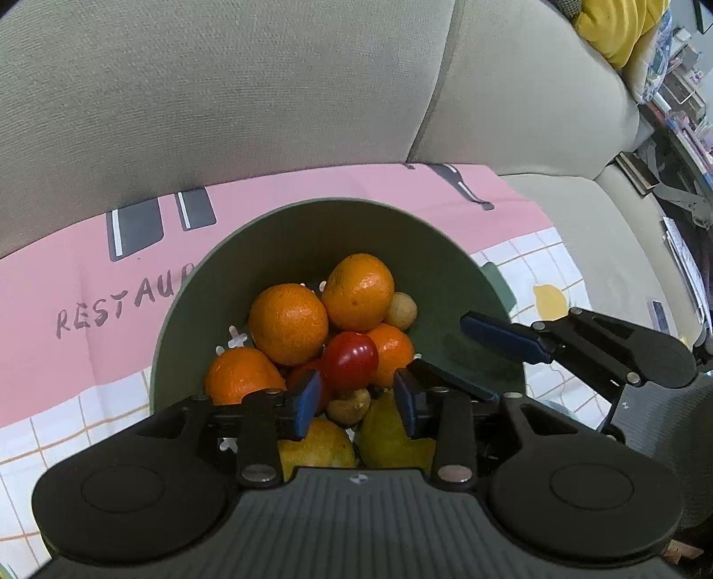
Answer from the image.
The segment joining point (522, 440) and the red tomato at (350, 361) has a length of 10 centimeters.
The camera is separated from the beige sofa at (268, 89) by 19 centimeters.
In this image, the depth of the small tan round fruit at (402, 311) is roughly 19 centimeters.
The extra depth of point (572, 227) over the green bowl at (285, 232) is 28 centimeters.
